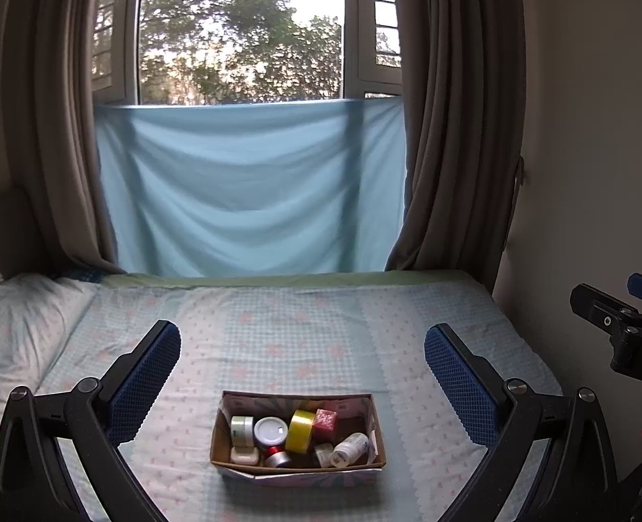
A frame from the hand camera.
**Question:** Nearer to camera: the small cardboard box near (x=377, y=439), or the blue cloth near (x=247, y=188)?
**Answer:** It's the small cardboard box.

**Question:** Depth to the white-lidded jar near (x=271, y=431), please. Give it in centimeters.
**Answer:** The camera is 51.6 cm from the white-lidded jar near (x=271, y=431).

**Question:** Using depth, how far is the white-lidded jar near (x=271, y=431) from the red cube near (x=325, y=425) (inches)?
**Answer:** That's roughly 4.6 in.

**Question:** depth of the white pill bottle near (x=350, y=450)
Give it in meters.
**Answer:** The depth is 0.458 m.

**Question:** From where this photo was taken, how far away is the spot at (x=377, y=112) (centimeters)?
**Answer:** I'd say 99.7 cm.

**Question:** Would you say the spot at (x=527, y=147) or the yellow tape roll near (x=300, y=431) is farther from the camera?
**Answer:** The spot at (x=527, y=147) is further away.

